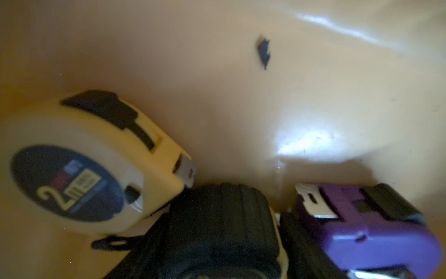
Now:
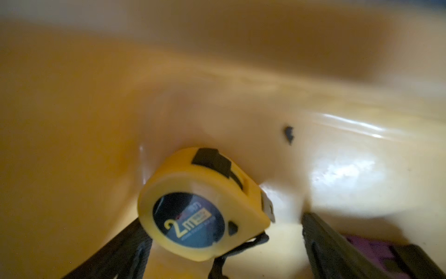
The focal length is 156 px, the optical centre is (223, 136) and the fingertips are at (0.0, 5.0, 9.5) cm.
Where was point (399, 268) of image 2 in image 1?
[371, 208]
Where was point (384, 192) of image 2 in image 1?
[365, 129]
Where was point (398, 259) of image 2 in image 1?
[369, 199]
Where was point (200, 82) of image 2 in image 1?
out of view
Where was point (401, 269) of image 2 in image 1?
[372, 208]
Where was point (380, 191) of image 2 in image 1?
[361, 128]
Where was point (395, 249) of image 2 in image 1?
[366, 190]
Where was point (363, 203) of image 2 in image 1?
[341, 144]
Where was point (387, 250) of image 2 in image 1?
[359, 193]
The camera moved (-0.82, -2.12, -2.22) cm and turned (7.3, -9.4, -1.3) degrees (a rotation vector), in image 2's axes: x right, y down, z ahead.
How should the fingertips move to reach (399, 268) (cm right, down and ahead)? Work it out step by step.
In image 1: (371, 208)
Lens distortion: small
Without the rotation = (371, 208) rotated by (-7.3, 9.4, 1.3) degrees = (444, 258)
Disparity in x = 444 − 399 = 45 px
Pixels from centre = 444 − 223 = 221 px
Depth = (focal length × move right − pixels from centre × move ahead) ÷ disparity = (156 × (-0.82) − 221 × (-2.22)) ÷ 45 = (-127.92 − (-490.62)) ÷ 45 = 362.7 ÷ 45 = 8.1 cm
Right of the camera ≈ 9.1 cm
Down from the camera ≈ 6.4 cm
Offset = (right, down, depth) − fingertips = (9.1, 6.4, 8.1) − (0.0, 5.0, 9.5) = (9.1, 1.4, -1.4) cm
Would closing now pinch that exact spot? no
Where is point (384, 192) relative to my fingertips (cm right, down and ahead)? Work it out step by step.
In image 1: (365, 129)
Lens distortion: small, but non-square pixels can throw off triangulation
Depth ≈ 8.6 cm
Right of the camera ≈ 8.9 cm
Down from the camera ≈ 2.9 cm
Offset = (right, down, depth) − fingertips = (8.9, 2.9, 8.6) − (0.0, 5.0, 9.5) = (8.9, -2.1, -0.9) cm
Would closing now pinch that exact spot? no
